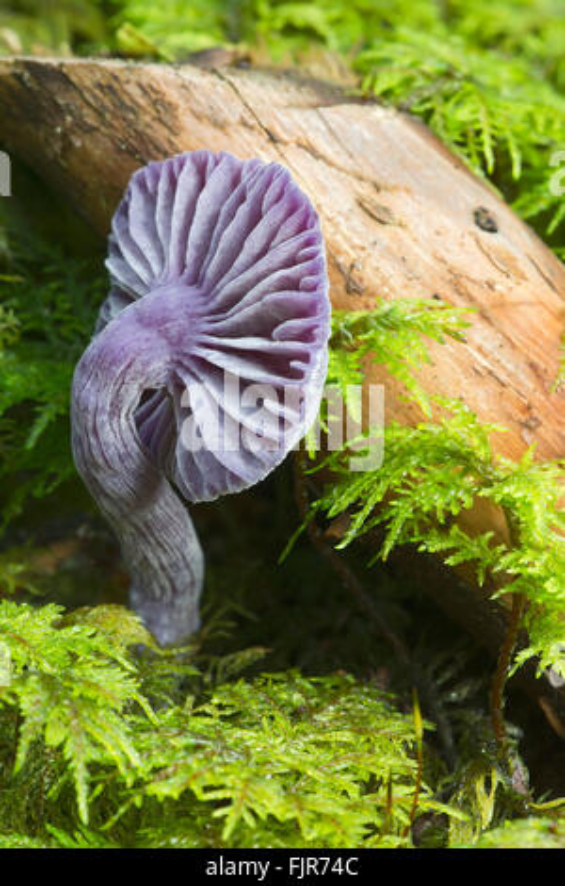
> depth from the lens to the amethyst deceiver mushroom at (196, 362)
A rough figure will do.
128 mm
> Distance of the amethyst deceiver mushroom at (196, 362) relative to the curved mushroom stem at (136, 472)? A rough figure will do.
15 mm
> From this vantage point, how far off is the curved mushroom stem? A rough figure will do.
134 mm
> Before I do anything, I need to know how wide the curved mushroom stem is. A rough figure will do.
8 mm
